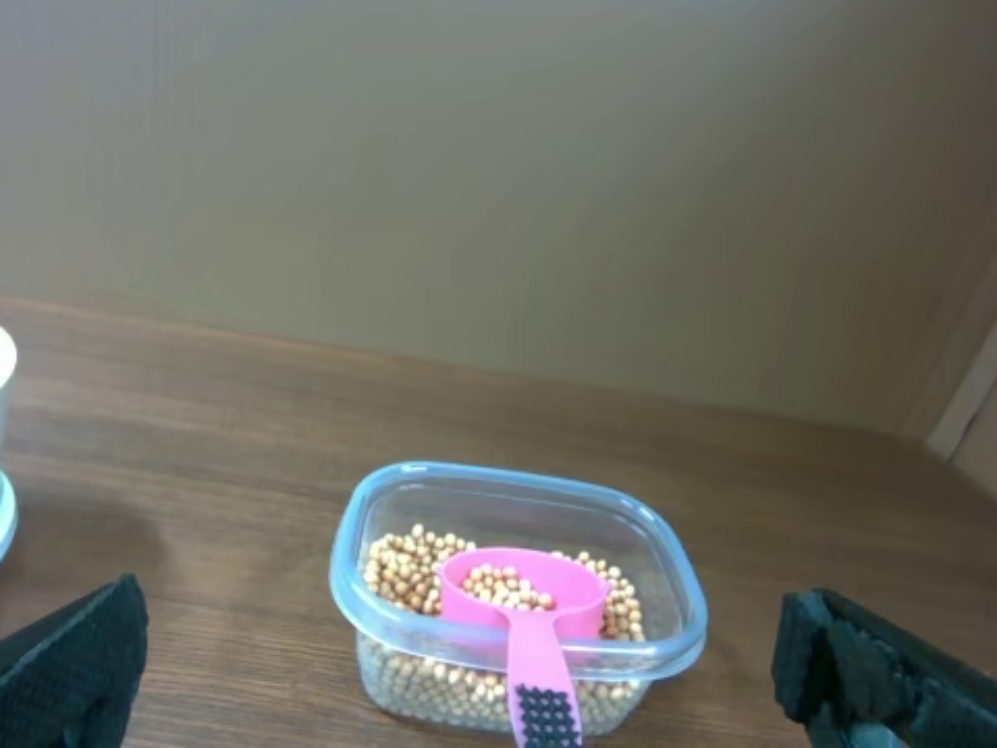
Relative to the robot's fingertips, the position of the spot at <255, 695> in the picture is lower.
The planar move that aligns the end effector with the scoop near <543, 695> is 1 inch right and 4 inches down.
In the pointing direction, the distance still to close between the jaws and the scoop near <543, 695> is 3 inches.
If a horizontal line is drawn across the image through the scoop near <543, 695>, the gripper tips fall above it.
